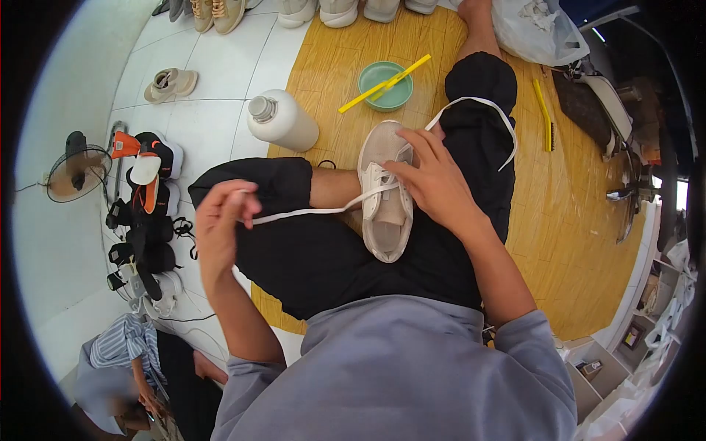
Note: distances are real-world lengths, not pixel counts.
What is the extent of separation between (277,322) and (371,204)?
453 millimetres

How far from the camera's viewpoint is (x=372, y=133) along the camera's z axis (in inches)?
15.15

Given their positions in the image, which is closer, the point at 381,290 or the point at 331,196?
the point at 381,290

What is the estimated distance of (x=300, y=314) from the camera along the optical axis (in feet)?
1.328

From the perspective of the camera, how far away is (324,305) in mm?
389

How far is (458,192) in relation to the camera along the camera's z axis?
28.8cm

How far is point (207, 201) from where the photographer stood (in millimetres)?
230

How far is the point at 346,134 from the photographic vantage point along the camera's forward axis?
47.8 centimetres

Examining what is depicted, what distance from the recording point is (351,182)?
0.427 m

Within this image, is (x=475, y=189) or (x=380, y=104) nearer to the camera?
(x=475, y=189)

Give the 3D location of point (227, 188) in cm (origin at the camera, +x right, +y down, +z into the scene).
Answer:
(-15.5, -3.1, 23.5)

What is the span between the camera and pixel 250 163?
1.179 feet

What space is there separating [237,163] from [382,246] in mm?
315

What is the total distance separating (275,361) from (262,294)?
0.260m

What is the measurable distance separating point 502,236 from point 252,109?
1.498 ft

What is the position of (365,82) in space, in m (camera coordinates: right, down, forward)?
(0.015, -0.277, 0.416)

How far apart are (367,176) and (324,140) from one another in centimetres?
16.9

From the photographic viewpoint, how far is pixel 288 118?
0.967 feet

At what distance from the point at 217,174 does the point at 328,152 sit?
0.797ft

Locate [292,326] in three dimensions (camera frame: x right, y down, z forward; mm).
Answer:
(-183, 310, 553)
